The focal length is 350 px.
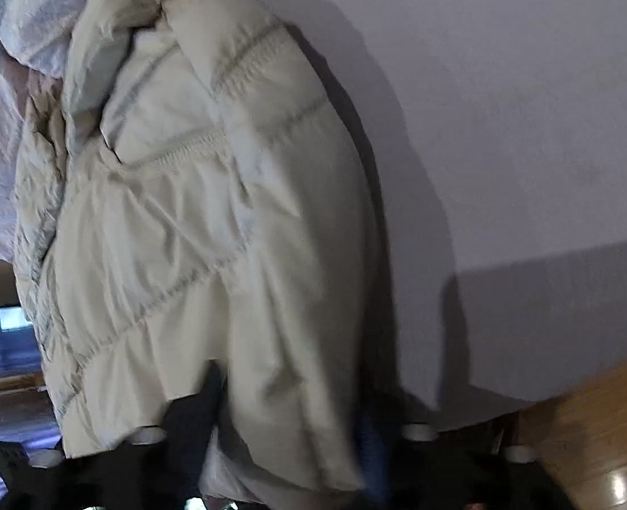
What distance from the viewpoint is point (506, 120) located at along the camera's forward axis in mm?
84

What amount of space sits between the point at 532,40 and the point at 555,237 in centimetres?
5.9

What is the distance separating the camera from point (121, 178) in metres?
0.15

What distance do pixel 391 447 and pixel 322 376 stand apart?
0.089ft

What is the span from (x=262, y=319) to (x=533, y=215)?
0.266 feet

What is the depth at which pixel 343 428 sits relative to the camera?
0.09 m

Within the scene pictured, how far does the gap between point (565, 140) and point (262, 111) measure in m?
0.09

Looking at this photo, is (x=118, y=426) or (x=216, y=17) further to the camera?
(x=118, y=426)

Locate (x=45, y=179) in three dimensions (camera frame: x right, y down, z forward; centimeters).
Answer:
(-25.1, -7.8, 25.5)

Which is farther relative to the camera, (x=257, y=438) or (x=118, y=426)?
(x=118, y=426)

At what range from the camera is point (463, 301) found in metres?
0.09

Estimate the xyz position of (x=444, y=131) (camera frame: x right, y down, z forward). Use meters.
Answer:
(0.040, -0.038, 0.096)

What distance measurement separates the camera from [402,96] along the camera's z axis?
0.10 metres

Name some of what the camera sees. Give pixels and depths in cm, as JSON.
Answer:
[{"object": "jacket", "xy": [191, 229], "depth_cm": 12.5}]

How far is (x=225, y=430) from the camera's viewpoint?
0.316ft

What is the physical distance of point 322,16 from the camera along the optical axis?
0.12 meters

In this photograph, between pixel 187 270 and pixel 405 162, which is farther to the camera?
pixel 187 270

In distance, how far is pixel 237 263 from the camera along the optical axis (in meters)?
0.12
